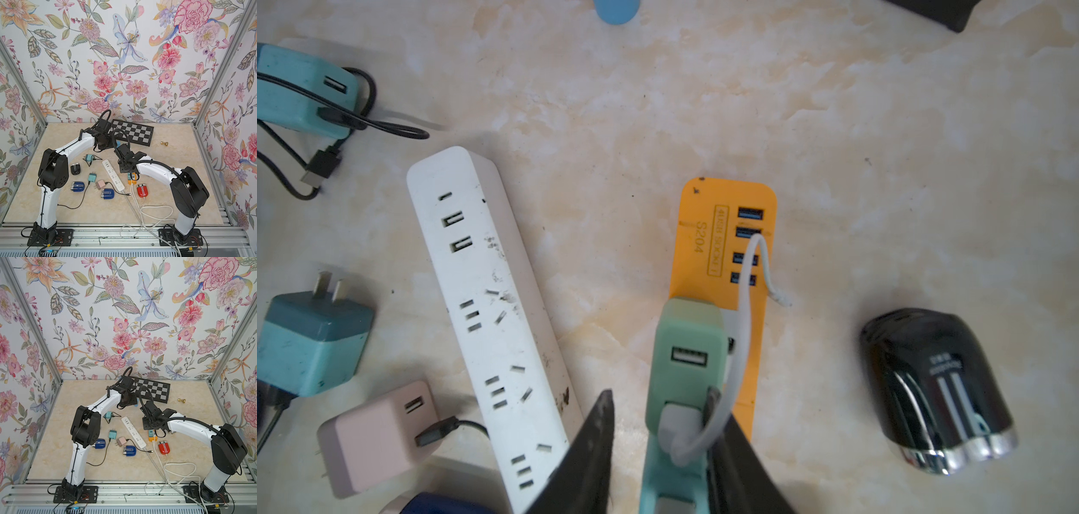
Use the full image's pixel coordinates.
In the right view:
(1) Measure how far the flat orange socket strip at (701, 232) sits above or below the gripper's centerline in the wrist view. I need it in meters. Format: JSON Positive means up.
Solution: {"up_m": 0.028}
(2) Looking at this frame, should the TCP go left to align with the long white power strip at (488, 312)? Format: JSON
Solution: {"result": true}
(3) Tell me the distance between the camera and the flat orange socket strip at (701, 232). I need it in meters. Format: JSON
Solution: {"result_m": 0.148}
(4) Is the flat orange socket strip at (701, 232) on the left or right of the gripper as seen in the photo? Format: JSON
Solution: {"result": "right"}
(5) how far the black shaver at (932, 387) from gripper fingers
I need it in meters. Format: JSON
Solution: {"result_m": 0.141}
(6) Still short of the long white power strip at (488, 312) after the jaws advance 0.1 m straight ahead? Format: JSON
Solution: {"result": false}
